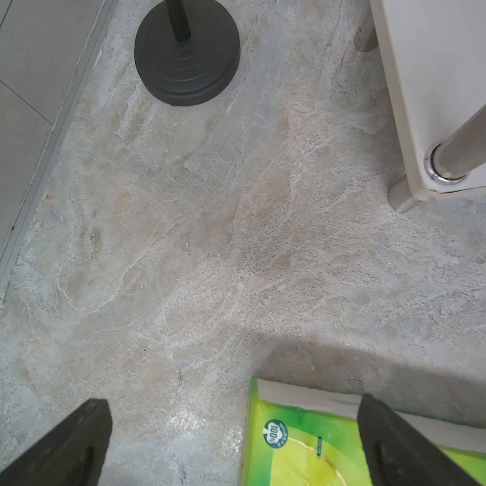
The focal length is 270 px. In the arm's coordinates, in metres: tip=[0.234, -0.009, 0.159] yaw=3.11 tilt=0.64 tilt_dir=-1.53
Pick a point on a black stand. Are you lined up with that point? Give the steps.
Black stand: pixel (188, 43)
Where the gripper would land if lowered straight down: (246, 342)
Offset right in the picture ~ -0.054 m
Offset up in the picture ~ 0.273 m
Picture right, in the arm's axes = (cos(yaw), sin(yaw)) = (cos(3.11), sin(3.11)) = (-1.000, 0.032)
Picture up, in the arm's axes = (-sin(yaw), cos(yaw)) = (-0.032, -1.000)
Move = offset right * picture right + offset up * picture up = -0.054 * (-1.000, 0.032) + 0.273 * (-0.032, -1.000) = (0.045, -0.275) m
Target = tip + move = (0.234, -0.009) + (0.045, -0.275) = (0.279, -0.284) m
Distance to move = sqrt(0.045**2 + (-0.275)**2) = 0.279 m
Lined up (within 0.02 m)? 0.279 >= 0.02, so no
